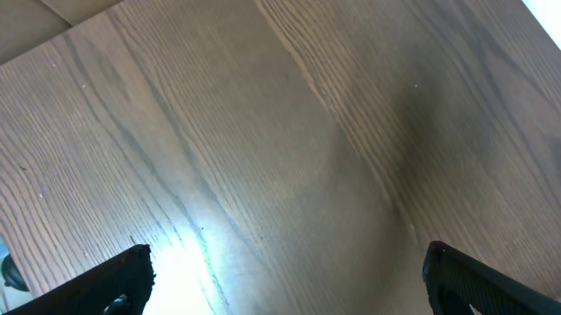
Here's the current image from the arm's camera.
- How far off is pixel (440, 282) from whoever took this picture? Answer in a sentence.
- The range from the camera to pixel (440, 282) is 8.8 centimeters.
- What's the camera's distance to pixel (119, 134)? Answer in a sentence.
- The depth of pixel (119, 134) is 37.9 centimeters.
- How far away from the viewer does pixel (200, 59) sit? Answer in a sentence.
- Relative to the camera, pixel (200, 59) sits at a depth of 39.9 centimeters.
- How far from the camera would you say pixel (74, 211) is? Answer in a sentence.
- The camera sees pixel (74, 211) at a depth of 36.4 centimeters.
